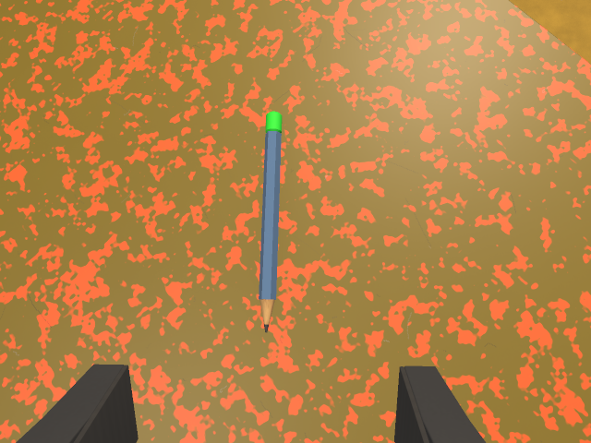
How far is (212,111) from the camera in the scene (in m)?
0.24

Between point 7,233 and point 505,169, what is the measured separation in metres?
0.25

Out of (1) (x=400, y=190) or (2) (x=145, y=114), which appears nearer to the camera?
(1) (x=400, y=190)

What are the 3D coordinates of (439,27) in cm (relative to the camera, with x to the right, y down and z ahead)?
(7.7, -10.3, 23.8)

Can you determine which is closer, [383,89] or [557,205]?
[557,205]

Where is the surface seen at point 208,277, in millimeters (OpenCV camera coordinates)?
(-42, 27, 220)

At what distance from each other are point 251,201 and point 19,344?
133 millimetres

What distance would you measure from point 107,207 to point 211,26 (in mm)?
115

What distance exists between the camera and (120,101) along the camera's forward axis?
24.7 centimetres

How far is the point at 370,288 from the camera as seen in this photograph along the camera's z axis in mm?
211

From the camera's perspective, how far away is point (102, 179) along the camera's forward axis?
0.24m

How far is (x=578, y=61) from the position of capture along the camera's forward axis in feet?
0.74

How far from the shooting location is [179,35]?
0.25 metres

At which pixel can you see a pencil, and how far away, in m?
(270, 216), 0.216 m

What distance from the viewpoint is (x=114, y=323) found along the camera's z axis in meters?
0.22

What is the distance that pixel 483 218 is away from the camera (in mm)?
213

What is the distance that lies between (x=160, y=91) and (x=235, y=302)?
0.12m
